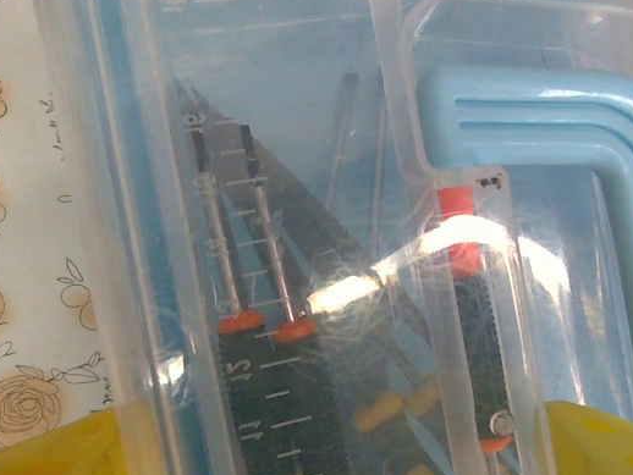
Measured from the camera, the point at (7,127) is 18.3 cm away.
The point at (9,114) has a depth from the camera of 18.4 cm.
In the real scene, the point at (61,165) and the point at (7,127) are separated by 2.2 cm, point to point.
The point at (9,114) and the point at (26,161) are 1.9 cm apart.
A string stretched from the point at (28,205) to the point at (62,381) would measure 6.7 cm.
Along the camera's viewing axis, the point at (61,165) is 18.8 cm out.
